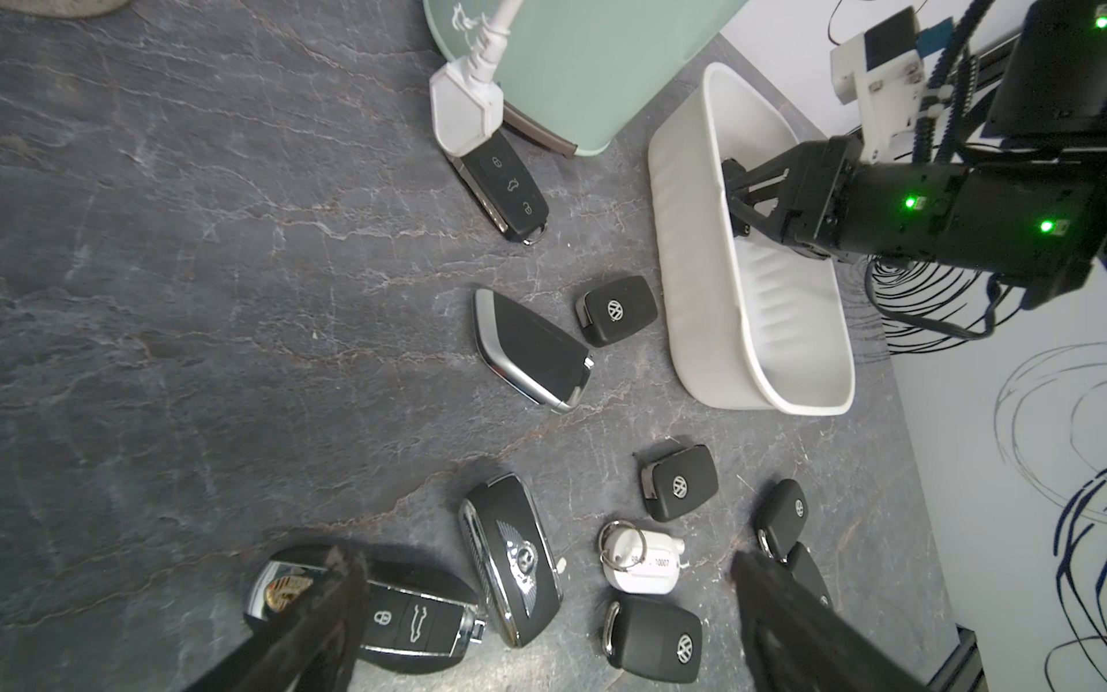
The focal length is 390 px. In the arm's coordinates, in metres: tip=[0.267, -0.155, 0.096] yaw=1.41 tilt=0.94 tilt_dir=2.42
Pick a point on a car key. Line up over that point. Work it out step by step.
Car key: at (651, 632)
Where the gripper would land: (425, 526)
Offset right in the image ~ 0.118 m
Offset up in the image ~ -0.056 m
Image right, in the arm's axes = (cos(yaw), sin(yaw)) = (cos(1.41), sin(1.41)) = (0.160, 0.987)
Image up, in the arm's axes = (-sin(yaw), cos(yaw)) = (-0.987, 0.160)
Move = offset right * image right + offset up * image up = 0.118 * (0.160, 0.987) + (-0.056) * (-0.987, 0.160) = (0.074, 0.108) m
Target = tip + move = (0.267, -0.155) + (0.074, 0.108) = (0.341, -0.047) m
Distance to move = sqrt(0.074**2 + 0.108**2) = 0.131 m
Already lined up (within 0.02 m)? 0.131 >= 0.02, so no
